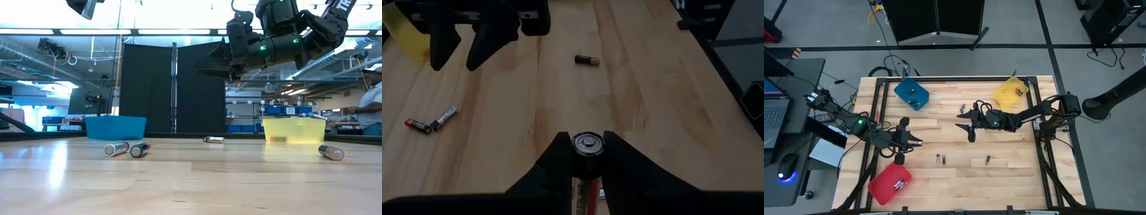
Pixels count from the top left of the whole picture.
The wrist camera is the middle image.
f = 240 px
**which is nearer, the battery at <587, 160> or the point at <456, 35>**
battery at <587, 160>

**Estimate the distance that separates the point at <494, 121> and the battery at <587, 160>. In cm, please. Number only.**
34.6

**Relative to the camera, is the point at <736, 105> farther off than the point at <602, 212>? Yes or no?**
yes

